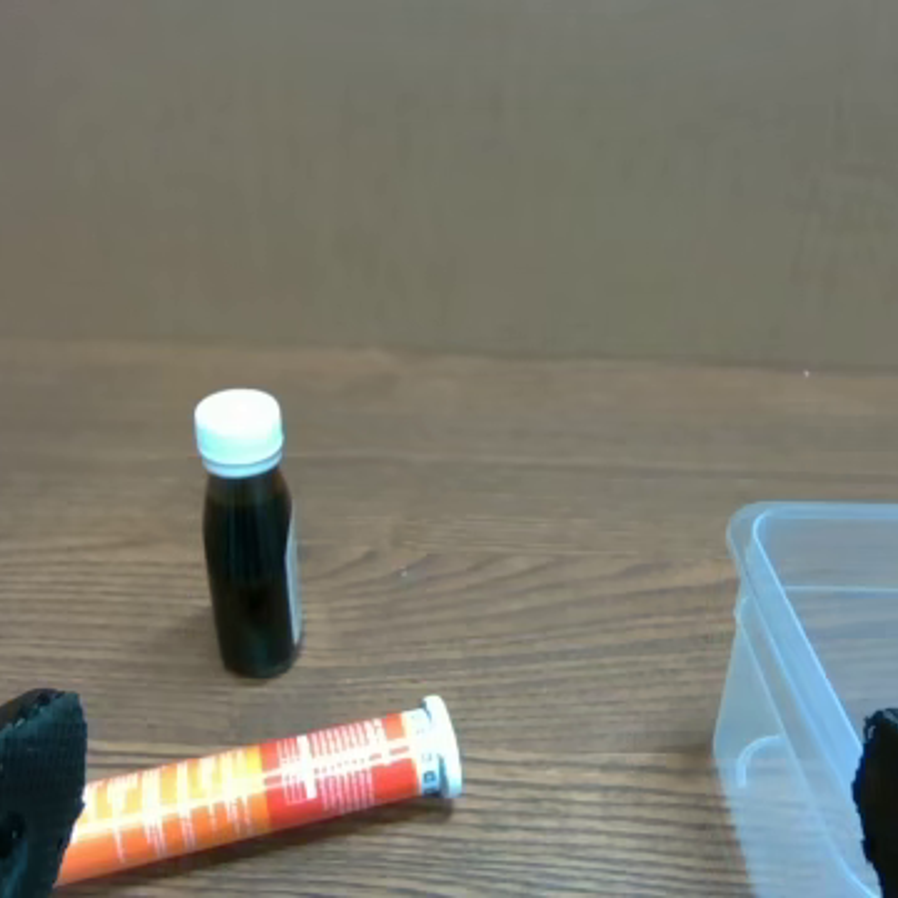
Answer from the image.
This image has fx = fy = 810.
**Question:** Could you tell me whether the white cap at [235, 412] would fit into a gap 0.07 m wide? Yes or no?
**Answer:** Yes

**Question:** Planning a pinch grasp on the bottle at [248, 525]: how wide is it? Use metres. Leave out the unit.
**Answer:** 0.031

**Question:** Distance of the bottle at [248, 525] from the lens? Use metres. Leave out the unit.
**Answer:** 0.291

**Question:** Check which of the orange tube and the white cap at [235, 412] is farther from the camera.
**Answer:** white cap

